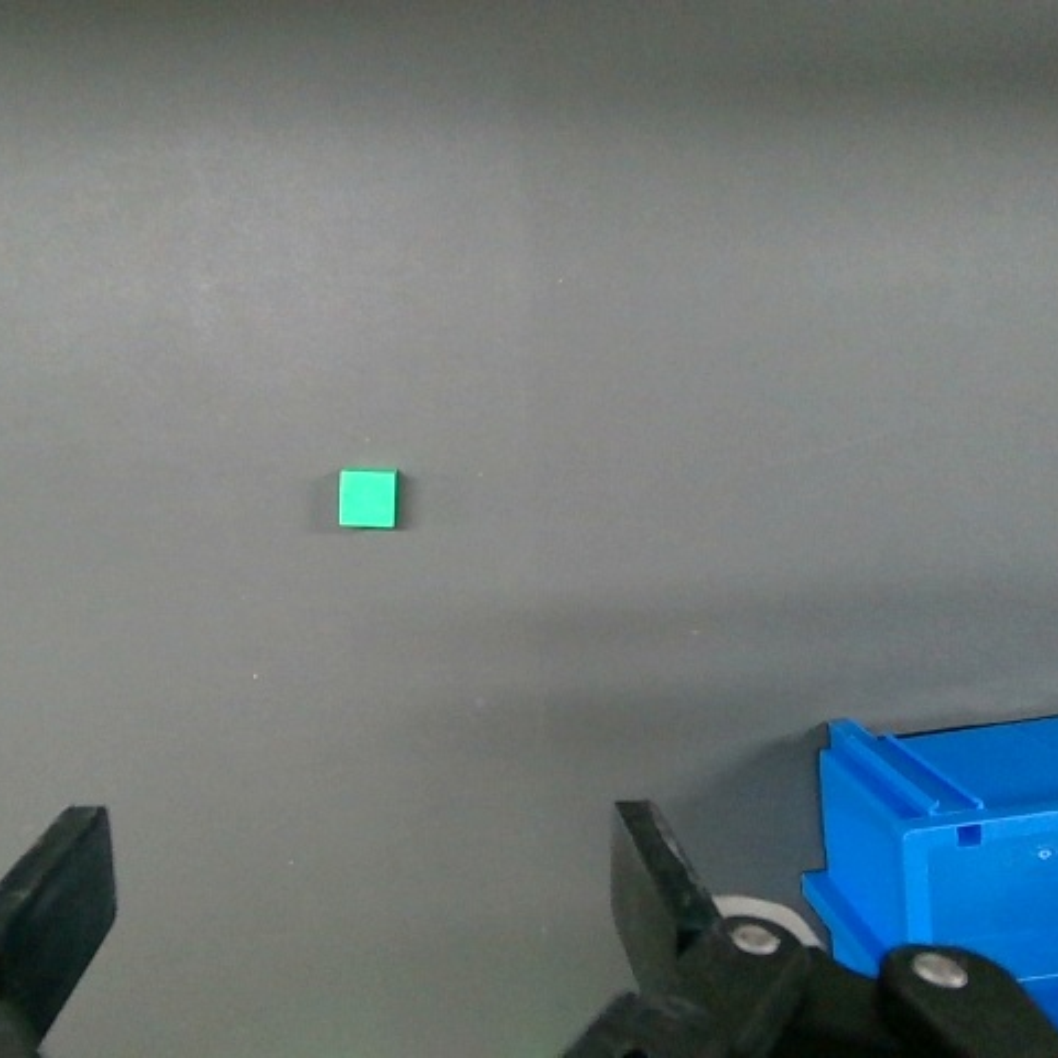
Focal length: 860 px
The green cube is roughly 36 mm across.
